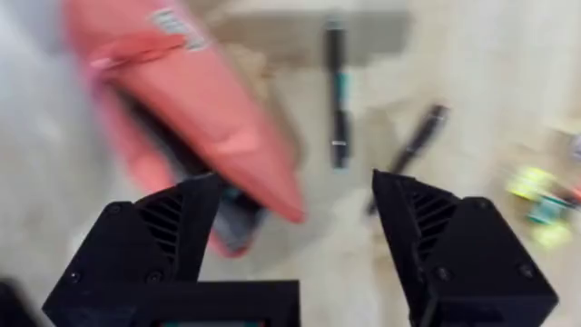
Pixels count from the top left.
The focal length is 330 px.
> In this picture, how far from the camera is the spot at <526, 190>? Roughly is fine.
0.33 metres or so.
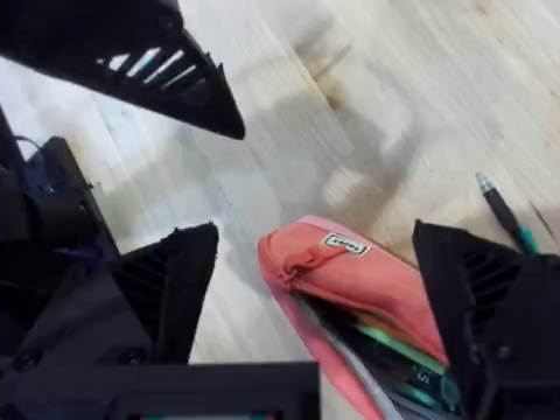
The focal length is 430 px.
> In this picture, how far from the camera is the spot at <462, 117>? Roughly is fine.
0.34 metres or so.
